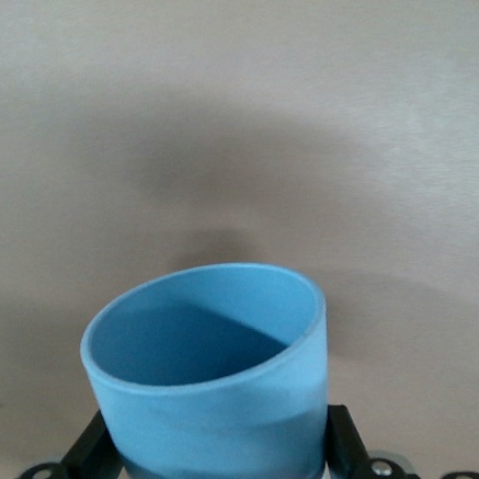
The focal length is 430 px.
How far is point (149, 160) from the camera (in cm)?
21.4
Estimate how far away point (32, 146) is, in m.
0.222
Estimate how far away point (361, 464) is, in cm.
11.3
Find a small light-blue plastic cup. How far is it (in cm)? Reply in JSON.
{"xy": [204, 361], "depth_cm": 16.7}
